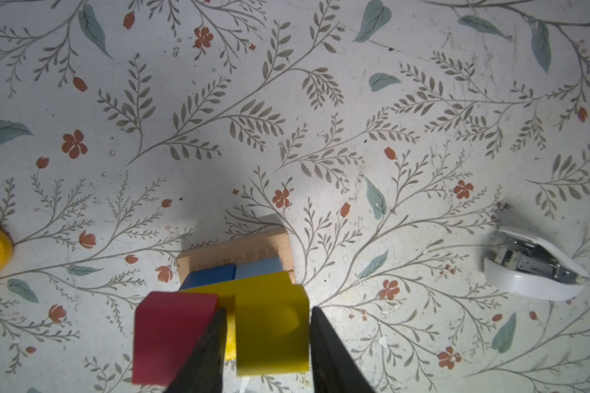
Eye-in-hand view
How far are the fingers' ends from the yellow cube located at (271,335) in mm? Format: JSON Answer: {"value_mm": 5}
